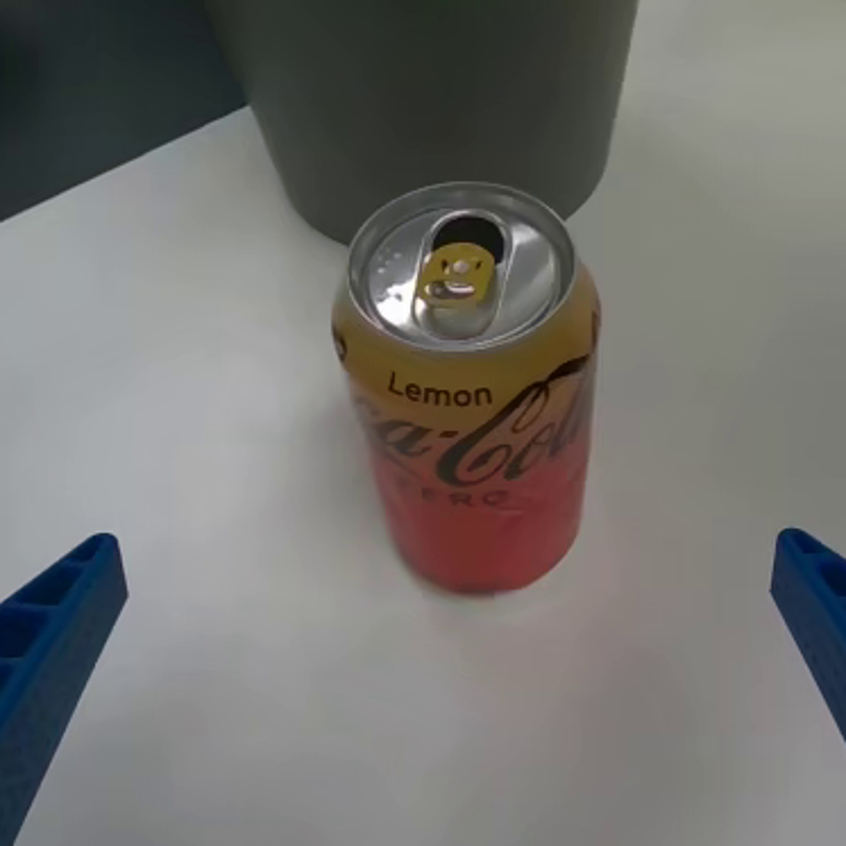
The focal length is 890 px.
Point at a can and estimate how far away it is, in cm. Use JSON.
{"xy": [468, 352], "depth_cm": 19.1}
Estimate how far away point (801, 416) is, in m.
0.311
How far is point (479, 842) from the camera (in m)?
0.232
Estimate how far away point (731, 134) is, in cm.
41.7
